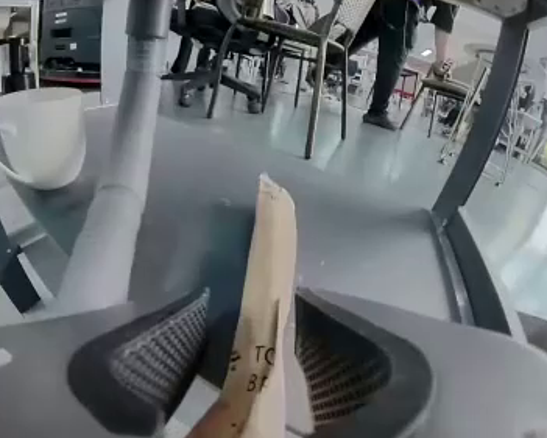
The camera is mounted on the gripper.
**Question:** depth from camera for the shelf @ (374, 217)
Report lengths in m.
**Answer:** about 0.258 m

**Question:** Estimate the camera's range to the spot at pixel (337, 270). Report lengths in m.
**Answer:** about 0.185 m

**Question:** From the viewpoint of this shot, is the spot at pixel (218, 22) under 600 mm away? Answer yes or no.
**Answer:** no

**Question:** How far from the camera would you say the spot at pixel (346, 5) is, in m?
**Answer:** about 0.510 m

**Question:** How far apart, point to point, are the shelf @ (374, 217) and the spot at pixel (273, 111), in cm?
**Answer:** about 113.1 cm

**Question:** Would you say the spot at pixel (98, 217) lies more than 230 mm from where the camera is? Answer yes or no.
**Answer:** no

